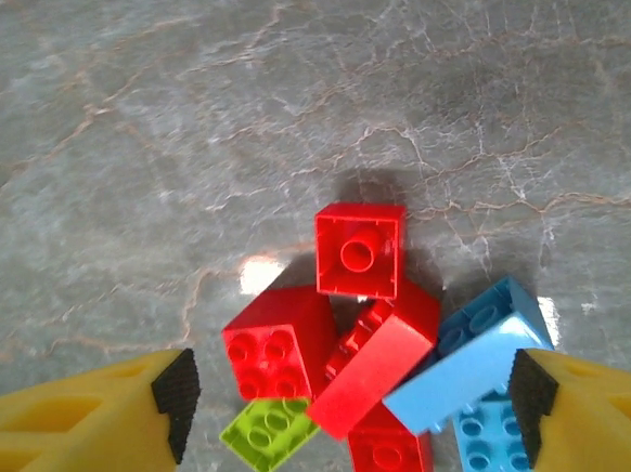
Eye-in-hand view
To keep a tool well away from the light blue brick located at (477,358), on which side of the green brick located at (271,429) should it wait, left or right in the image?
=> left
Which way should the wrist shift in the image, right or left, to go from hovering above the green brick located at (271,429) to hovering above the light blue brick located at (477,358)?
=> right
